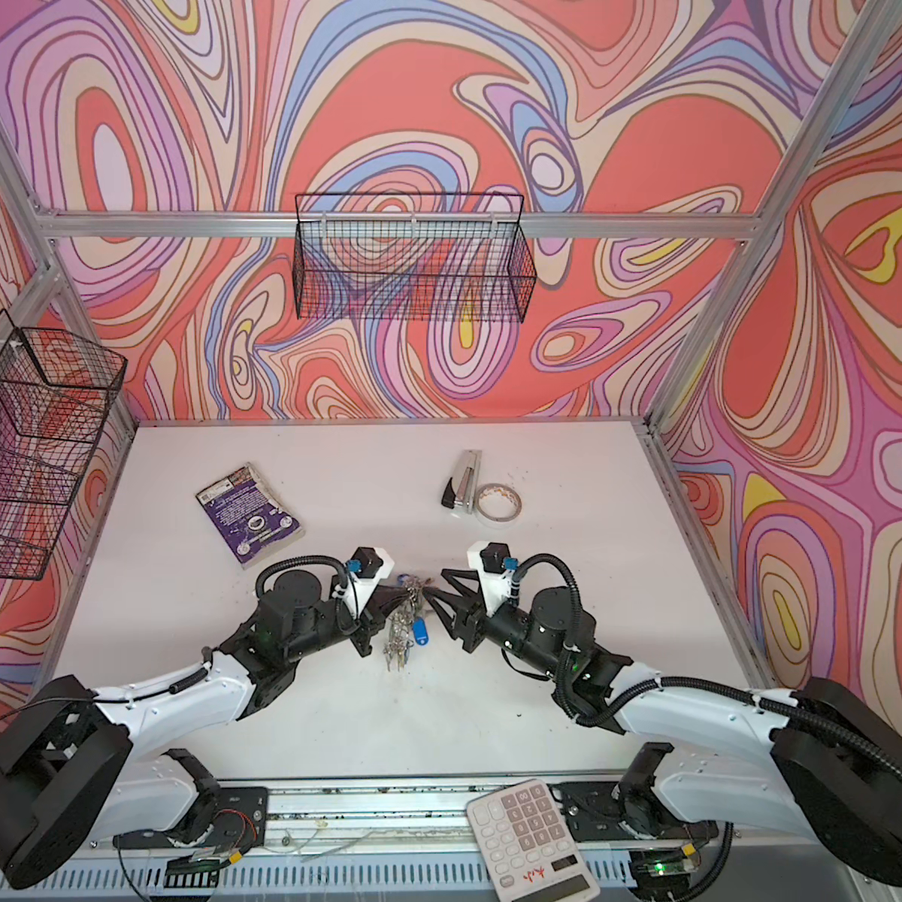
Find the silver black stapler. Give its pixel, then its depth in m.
(460, 492), 1.091 m
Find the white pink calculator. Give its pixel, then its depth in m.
(526, 847), 0.710 m
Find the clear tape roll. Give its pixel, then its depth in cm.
(497, 501), 109.7 cm
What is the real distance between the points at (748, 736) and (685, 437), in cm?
85.0
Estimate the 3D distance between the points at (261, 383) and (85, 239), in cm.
41.3
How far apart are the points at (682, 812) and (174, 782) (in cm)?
56.9
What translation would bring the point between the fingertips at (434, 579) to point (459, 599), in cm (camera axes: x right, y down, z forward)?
2.6, 1.2, -7.2
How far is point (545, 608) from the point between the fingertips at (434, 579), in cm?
19.3
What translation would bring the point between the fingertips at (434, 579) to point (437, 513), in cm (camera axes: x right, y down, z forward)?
4.0, -7.7, 29.2
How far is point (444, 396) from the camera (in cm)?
125.0
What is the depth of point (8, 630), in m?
0.855
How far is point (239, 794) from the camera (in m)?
0.756
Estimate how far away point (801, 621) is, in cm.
86.0
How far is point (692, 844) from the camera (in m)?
0.724
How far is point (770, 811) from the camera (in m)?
0.510
